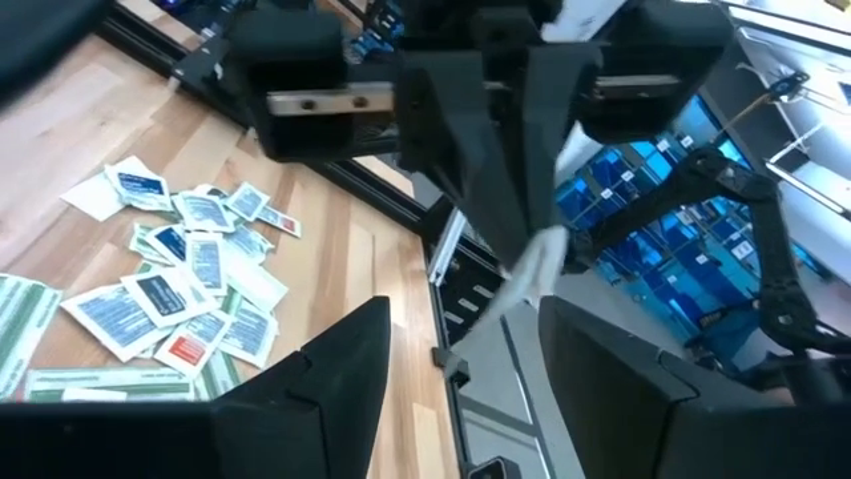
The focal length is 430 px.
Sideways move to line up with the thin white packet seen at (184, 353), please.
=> It's 7.5 in to the left.
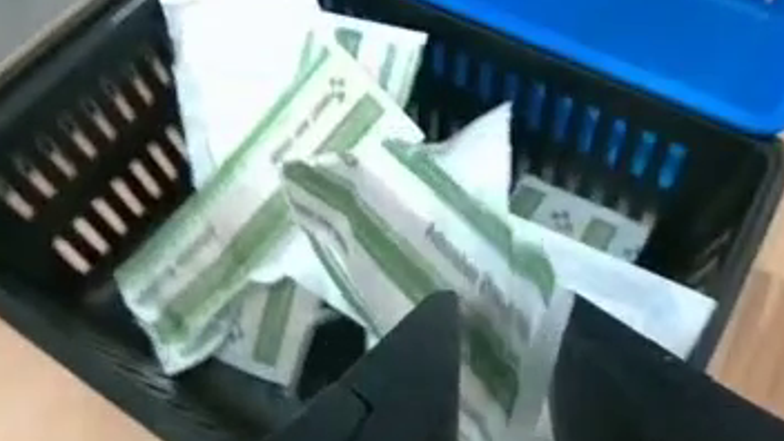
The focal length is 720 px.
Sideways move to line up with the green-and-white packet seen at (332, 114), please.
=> It's 1.4 in to the left.
